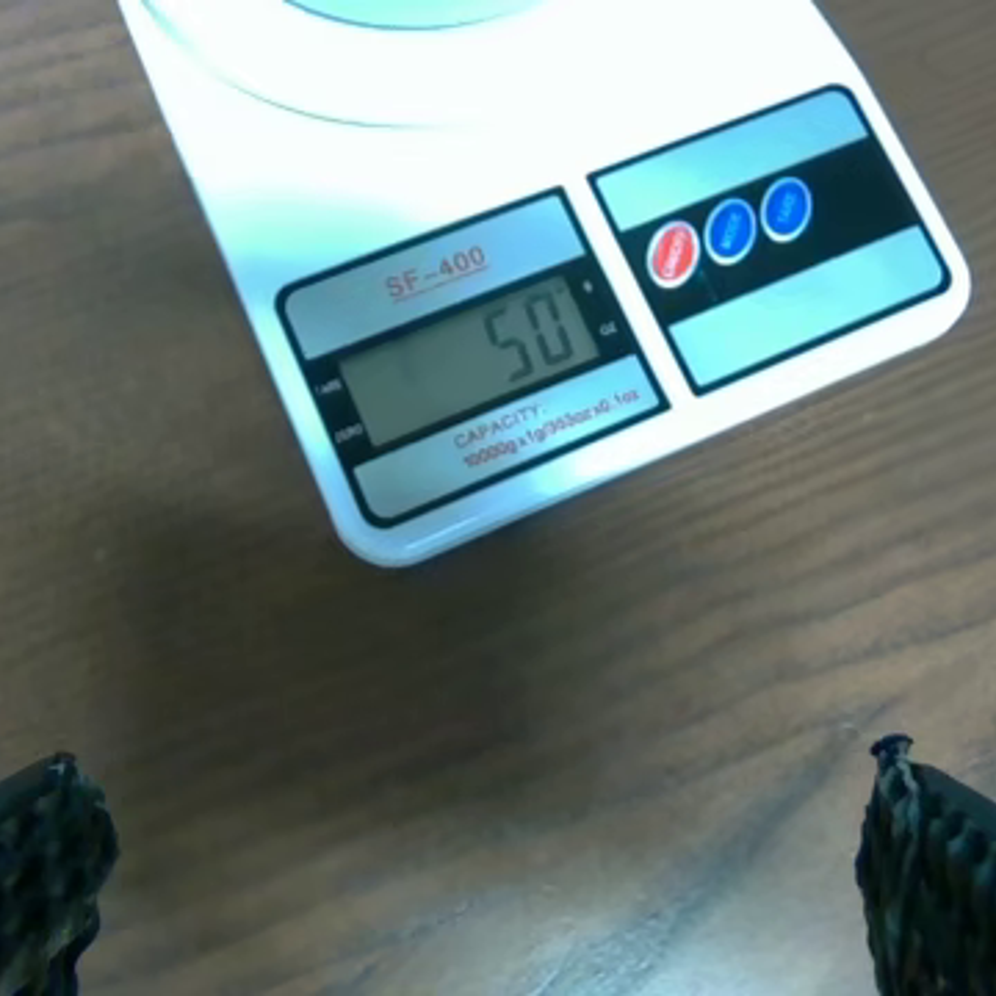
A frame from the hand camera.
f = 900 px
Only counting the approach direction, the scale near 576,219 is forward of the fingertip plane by 0.133 meters.
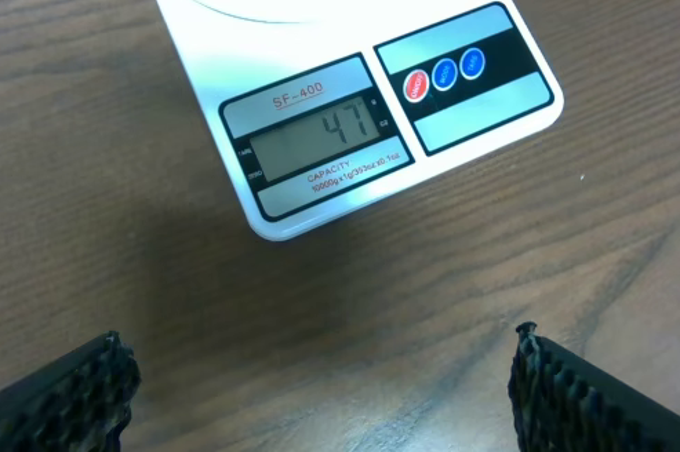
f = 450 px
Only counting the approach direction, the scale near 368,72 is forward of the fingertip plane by 0.132 meters.
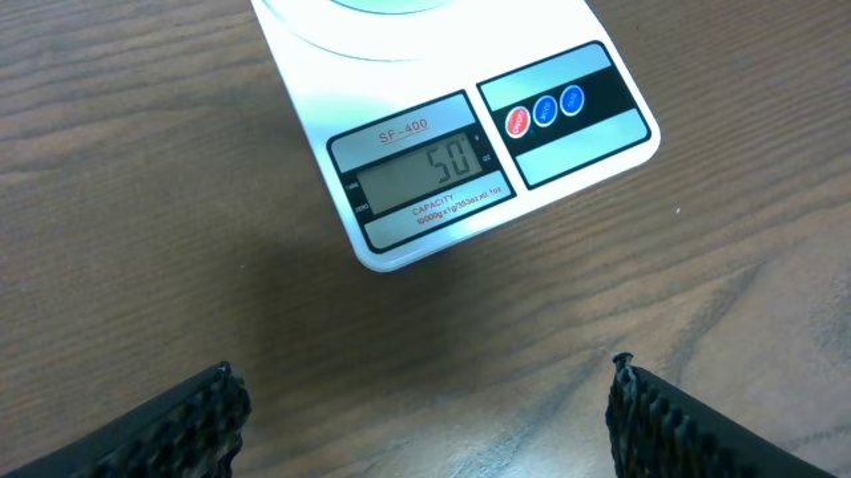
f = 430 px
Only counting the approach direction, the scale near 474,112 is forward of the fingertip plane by 0.131 meters.
